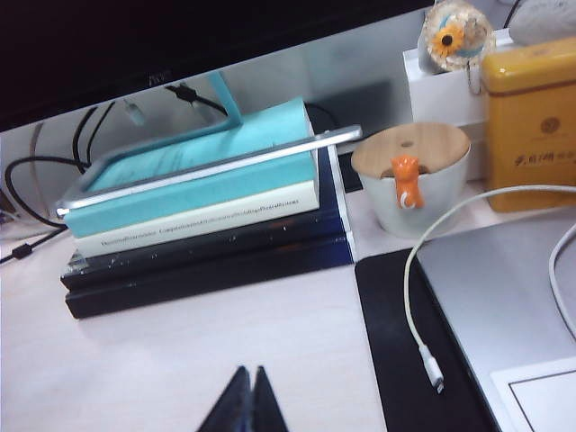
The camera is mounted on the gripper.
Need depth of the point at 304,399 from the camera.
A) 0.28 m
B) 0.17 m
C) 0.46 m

A)

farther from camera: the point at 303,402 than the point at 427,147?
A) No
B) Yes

A)

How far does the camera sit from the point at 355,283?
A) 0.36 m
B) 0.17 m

A)

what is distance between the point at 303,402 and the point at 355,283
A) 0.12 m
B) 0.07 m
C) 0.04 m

A)

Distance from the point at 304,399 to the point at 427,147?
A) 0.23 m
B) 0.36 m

A)

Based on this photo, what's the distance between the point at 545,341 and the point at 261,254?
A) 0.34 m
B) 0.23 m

B)

